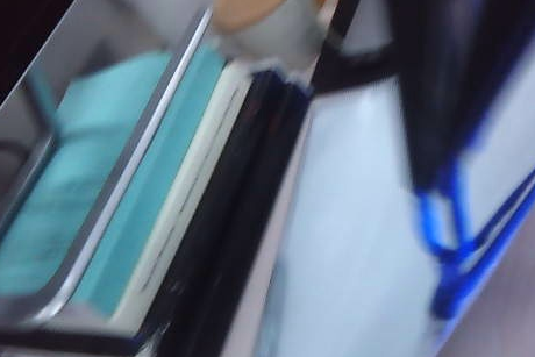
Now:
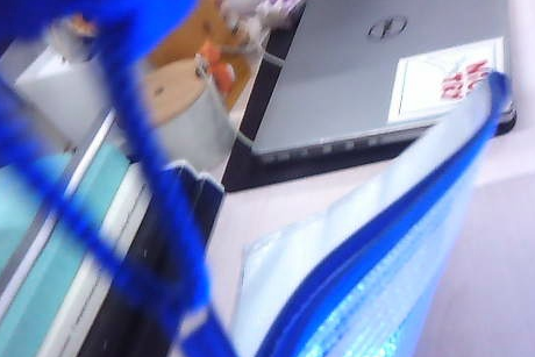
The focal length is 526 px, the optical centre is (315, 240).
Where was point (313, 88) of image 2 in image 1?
out of view
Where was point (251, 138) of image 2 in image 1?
[342, 35]
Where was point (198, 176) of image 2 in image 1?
[288, 77]
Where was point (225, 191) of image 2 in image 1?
[313, 94]
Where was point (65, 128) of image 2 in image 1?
[163, 28]
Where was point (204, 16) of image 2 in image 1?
out of view
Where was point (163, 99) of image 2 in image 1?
out of view
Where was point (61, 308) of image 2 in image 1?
[167, 197]
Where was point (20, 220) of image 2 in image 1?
[129, 116]
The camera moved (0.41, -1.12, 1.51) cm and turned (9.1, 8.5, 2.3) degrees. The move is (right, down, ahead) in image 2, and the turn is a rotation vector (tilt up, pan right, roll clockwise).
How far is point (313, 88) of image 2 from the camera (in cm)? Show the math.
Match in image 1: out of view, so can't triangulate
Estimated depth ≈ 52.0 cm
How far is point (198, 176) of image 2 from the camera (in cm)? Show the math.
Match in image 1: (288, 77)
Lens distortion: small
With the camera's turn undone = (288, 77) rotated by (-9.1, -8.5, -2.3) degrees = (206, 166)
Shift in y = 166 − 176 = -10 px
Pixels from centre = 166 − 240 = -74 px
Depth = (focal length × move down − pixels from centre × move ahead) ÷ shift = (526 × (-1.12) − (-74) × 1.51) ÷ (-10) = (-589.12 − (-111.74)) ÷ (-10) = -477.38 ÷ (-10) = 47.7 cm
